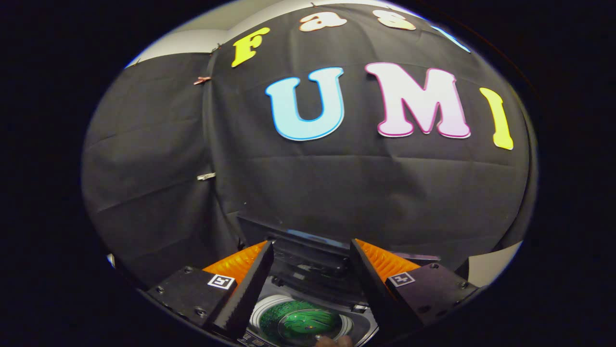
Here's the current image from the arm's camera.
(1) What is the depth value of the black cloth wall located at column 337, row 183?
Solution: 54.2 cm.
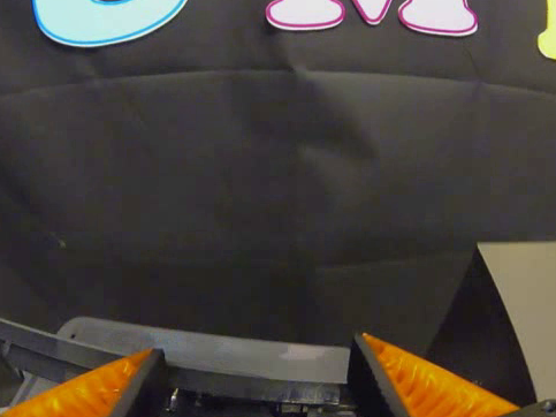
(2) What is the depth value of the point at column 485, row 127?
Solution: 56.9 cm.
